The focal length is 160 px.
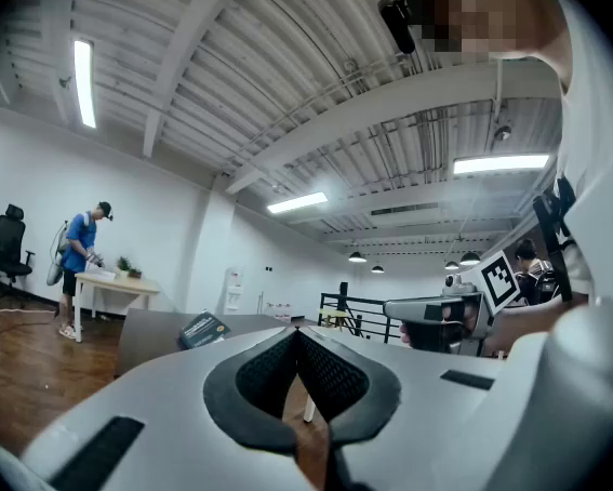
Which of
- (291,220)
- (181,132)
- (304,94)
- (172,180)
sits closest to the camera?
(304,94)

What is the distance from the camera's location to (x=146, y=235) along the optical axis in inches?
76.59

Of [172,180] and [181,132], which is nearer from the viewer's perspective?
[181,132]

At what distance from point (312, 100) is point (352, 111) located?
0.461 m

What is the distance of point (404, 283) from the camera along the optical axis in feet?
19.626

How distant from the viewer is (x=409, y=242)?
18.426 ft

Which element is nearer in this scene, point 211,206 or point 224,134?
point 224,134

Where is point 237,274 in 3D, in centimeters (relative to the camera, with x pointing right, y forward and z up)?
(-134.7, 299.0, -56.3)

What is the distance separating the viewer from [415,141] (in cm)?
170.8

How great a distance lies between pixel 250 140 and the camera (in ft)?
6.705

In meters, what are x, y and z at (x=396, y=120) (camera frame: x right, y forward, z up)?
(1.063, 1.506, 1.448)

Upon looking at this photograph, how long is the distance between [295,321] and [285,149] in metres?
4.323

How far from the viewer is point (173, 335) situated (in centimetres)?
61.6

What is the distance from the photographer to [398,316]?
0.203 metres

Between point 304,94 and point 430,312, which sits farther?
point 304,94

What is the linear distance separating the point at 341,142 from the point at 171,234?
3057mm

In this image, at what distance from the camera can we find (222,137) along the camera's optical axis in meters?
1.999

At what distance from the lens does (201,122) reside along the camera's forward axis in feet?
5.524

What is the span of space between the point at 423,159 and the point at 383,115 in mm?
1243

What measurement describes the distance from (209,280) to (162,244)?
1024 mm

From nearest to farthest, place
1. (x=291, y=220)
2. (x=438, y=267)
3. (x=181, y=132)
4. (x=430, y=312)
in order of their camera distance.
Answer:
1. (x=430, y=312)
2. (x=181, y=132)
3. (x=291, y=220)
4. (x=438, y=267)

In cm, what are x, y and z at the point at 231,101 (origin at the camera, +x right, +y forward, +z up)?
(-84.9, 142.7, 171.0)

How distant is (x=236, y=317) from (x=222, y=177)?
274.4cm
